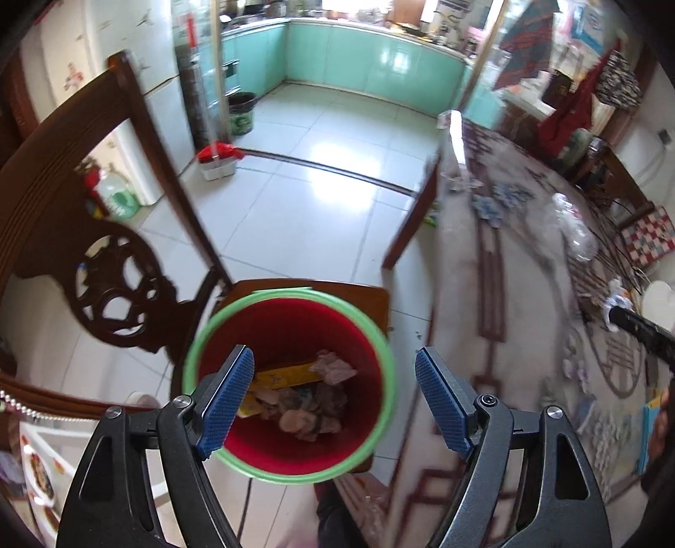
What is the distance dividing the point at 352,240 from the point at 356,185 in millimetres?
389

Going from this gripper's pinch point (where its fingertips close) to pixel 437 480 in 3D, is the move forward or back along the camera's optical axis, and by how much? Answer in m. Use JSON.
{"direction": "forward", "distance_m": 0.035}

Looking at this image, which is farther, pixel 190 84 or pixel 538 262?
pixel 190 84

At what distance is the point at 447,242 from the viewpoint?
1.054 ft

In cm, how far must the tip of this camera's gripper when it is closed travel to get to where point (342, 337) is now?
23.1

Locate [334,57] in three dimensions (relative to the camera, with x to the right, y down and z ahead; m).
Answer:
(0.018, -2.058, 1.774)

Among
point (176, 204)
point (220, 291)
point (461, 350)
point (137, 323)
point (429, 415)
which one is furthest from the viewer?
point (220, 291)

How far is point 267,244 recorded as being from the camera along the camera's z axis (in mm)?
1133

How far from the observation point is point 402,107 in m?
2.076

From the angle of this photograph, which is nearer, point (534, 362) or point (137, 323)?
point (534, 362)

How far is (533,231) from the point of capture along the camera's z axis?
33.8 centimetres

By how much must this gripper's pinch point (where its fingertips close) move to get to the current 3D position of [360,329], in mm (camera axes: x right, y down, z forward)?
(33, 27, 173)

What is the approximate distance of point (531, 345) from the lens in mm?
238

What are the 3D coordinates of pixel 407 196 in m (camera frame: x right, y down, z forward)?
(0.427, -0.459, 1.388)

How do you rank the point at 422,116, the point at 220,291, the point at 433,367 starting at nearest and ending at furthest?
the point at 433,367, the point at 220,291, the point at 422,116

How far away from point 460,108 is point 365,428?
123.3 centimetres

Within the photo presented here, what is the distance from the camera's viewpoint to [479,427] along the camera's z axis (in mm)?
63

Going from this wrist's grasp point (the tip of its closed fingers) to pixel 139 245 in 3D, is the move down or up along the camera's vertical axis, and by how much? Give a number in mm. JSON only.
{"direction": "up", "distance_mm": 81}

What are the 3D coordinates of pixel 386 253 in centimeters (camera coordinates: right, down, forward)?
(22.9, -9.8, 108.4)

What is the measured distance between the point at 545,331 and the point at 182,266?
1.251 meters

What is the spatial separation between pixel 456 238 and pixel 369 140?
1623mm

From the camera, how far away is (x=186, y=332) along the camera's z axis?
424 mm

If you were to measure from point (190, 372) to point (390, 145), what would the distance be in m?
1.845

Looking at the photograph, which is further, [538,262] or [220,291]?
[220,291]

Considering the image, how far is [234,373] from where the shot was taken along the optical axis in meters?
0.092

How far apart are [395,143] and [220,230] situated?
1355mm

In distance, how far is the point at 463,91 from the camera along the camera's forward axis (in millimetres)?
799
